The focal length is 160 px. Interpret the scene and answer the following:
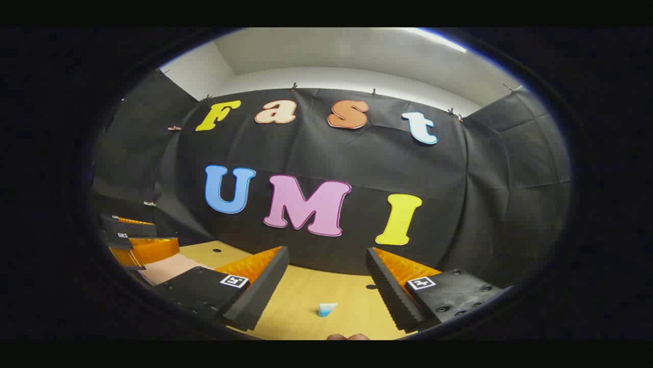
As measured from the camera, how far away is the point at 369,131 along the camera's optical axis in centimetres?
63.6

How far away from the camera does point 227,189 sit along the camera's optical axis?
721mm

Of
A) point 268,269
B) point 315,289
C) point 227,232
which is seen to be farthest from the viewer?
point 227,232

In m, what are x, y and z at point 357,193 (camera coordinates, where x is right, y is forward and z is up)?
(0.128, 0.646, 0.014)

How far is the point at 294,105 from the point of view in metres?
0.687

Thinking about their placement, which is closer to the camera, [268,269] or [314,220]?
[268,269]

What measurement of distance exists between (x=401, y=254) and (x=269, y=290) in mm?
722

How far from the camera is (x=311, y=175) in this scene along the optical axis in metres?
0.664

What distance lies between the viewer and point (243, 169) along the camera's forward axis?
70.2 cm

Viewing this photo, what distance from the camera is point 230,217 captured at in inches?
28.41

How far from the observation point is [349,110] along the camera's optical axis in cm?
65.5

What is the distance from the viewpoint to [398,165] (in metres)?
0.626

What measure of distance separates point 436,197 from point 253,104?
1.199 m

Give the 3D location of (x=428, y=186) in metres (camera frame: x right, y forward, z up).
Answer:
(0.480, 0.609, 0.051)

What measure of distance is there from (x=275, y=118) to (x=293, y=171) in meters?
0.381

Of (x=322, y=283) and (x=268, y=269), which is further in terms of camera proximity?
(x=322, y=283)

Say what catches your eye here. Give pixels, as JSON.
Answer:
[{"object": "pink suitcase", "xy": [169, 268]}]

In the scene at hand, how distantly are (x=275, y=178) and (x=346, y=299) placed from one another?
27.56 inches
